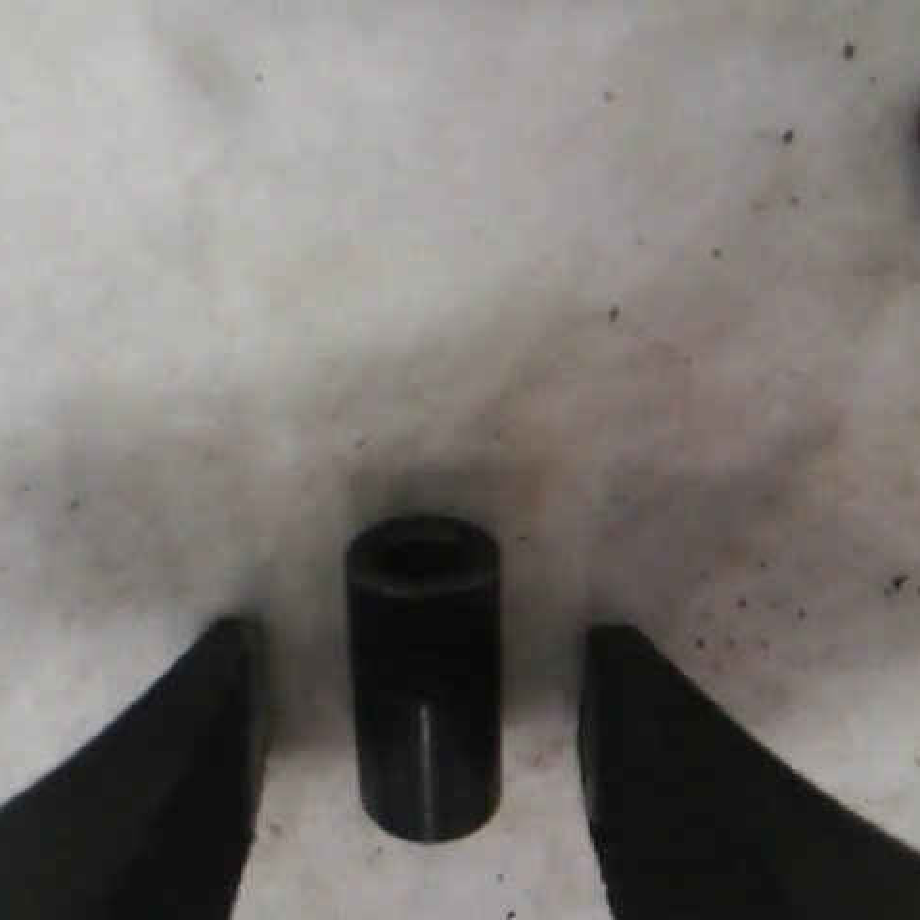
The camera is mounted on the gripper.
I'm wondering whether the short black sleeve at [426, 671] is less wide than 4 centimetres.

Yes

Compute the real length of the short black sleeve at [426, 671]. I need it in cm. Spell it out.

Four centimetres

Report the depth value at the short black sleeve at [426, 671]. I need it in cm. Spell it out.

Ten centimetres

